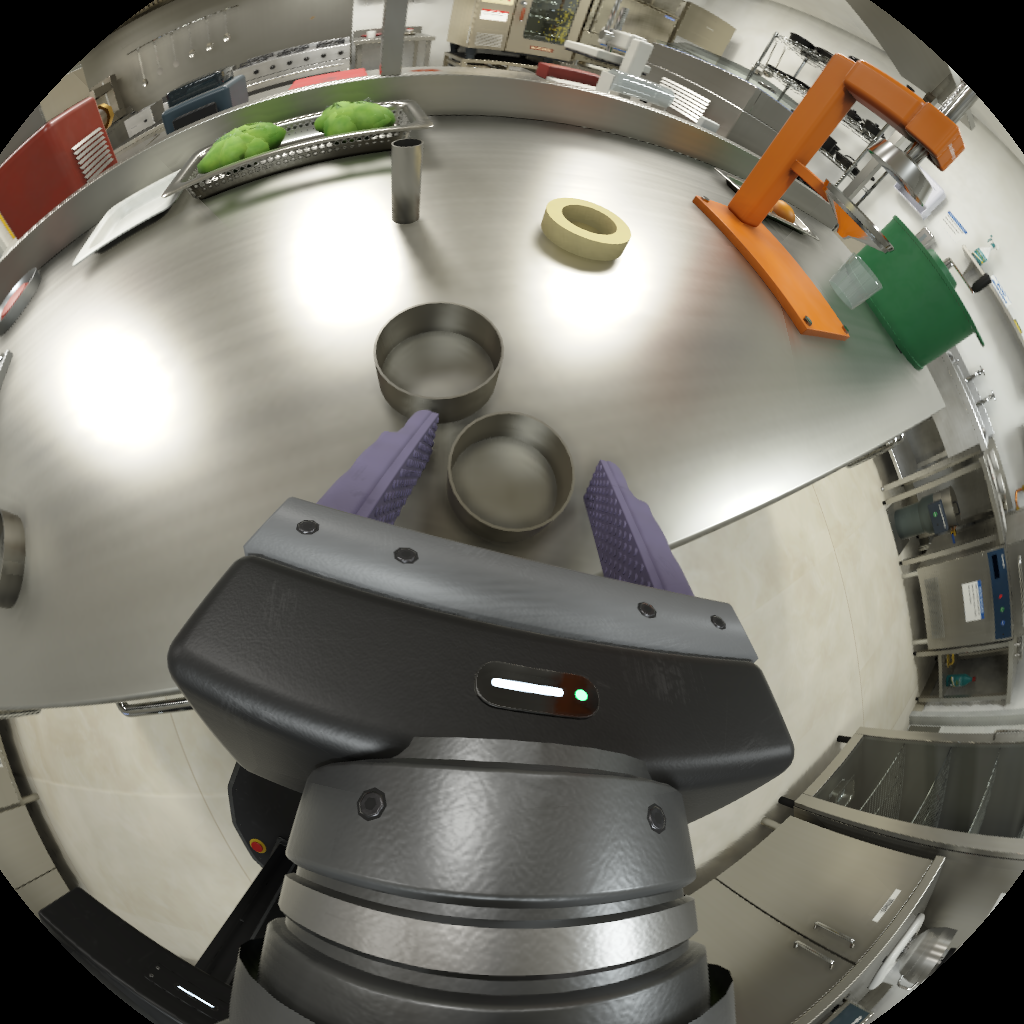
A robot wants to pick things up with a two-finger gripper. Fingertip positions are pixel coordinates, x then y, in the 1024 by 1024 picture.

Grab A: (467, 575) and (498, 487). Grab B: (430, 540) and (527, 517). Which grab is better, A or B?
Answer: A

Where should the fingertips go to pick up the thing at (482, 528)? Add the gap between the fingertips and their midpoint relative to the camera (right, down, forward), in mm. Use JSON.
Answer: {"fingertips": [[473, 556], [495, 507]], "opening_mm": 27, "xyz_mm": [-13, 10, 181]}

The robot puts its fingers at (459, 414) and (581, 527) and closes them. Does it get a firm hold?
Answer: No

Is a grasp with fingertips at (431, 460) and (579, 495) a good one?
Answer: Yes

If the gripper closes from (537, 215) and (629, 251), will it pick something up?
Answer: Yes

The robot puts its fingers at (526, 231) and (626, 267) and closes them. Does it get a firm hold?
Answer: No

